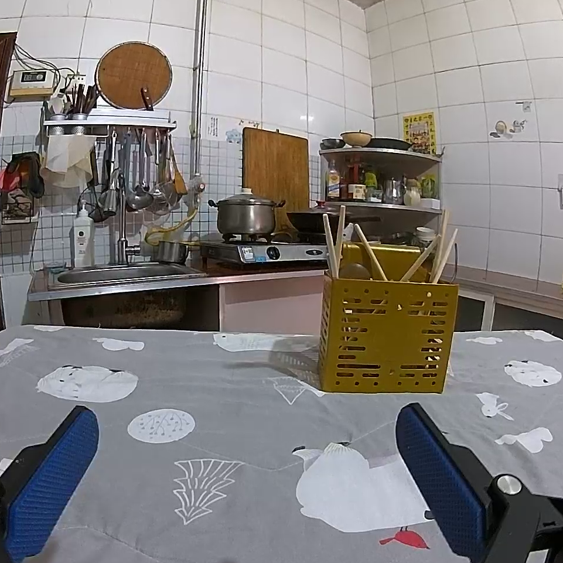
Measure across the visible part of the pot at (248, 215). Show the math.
True size ≈ 24.2 cm
Edges: (217, 216), (275, 209)
Size in the image = sqrt((275 - 217)^2 + (216 - 209)^2) = 58 px
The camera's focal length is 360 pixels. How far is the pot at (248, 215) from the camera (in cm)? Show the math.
Depth = focal length * true size / size in the image = 360 * 24.2 / 58 = 150.2 cm
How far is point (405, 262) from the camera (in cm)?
43.2
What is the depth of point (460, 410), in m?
0.334
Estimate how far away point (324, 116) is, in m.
2.004
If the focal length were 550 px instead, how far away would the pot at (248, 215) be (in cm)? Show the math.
Depth = focal length * true size / size in the image = 550 * 24.2 / 58 = 229.5 cm
